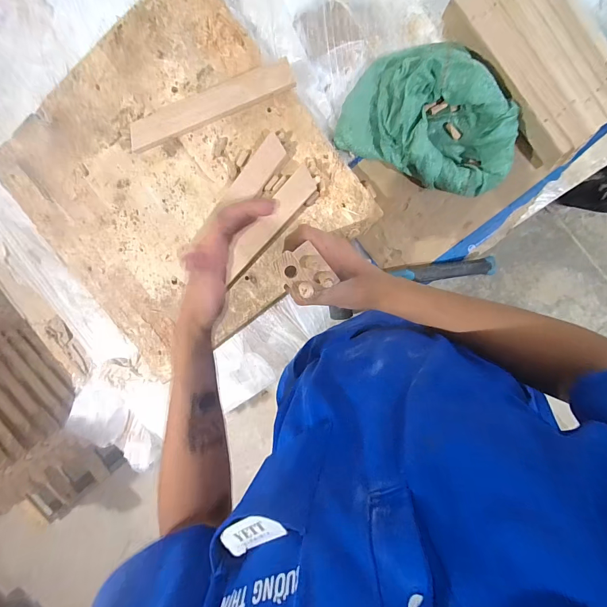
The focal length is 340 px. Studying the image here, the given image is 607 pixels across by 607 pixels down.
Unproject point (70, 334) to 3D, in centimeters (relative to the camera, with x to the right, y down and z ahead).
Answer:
(-54.1, 7.0, 79.7)

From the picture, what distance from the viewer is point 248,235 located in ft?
2.056

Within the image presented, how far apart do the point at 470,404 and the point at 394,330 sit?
0.510ft

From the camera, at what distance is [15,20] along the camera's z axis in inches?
26.53

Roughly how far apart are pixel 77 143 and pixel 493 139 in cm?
79.3

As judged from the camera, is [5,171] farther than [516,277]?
No

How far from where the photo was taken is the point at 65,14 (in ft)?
2.183

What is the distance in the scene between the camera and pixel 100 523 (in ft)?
6.121

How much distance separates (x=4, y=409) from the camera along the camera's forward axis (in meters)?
1.239

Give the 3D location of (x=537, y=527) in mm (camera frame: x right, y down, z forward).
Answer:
(114, 108, 166)

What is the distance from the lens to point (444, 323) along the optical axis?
39.1cm

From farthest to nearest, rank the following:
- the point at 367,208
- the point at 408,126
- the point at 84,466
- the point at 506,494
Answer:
the point at 84,466, the point at 367,208, the point at 408,126, the point at 506,494

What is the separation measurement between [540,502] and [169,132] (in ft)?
2.448

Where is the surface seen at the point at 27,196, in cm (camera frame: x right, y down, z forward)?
(-57.9, -22.7, 70.7)

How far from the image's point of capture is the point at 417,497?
204 millimetres

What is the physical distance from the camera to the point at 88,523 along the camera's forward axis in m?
1.874

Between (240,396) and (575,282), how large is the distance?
143.3 cm

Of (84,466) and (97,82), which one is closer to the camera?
(97,82)

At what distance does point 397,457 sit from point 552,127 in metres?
0.625

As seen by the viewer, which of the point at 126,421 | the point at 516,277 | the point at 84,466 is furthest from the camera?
the point at 84,466

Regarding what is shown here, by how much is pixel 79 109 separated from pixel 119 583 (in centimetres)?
77.1

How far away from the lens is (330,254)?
1.244ft

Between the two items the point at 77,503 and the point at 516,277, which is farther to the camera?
the point at 77,503
